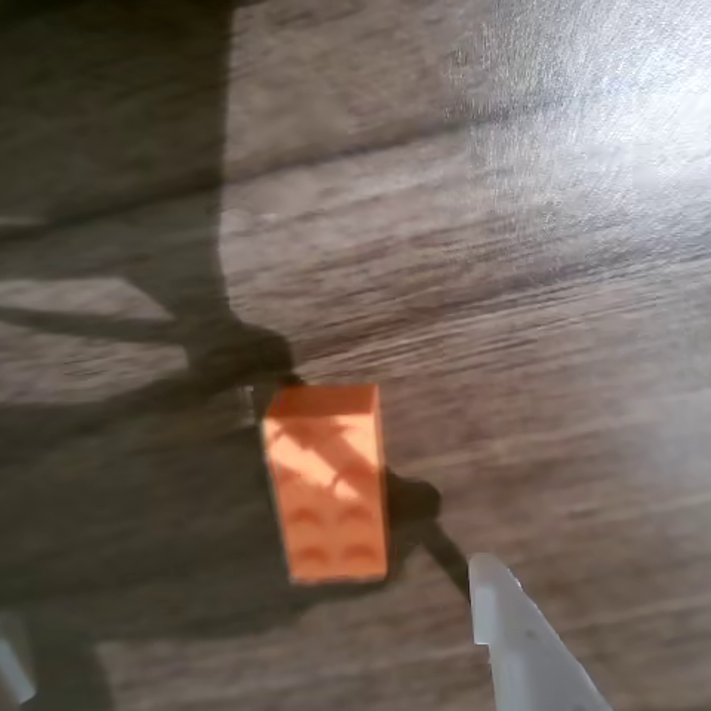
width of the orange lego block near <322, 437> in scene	1.7 centimeters
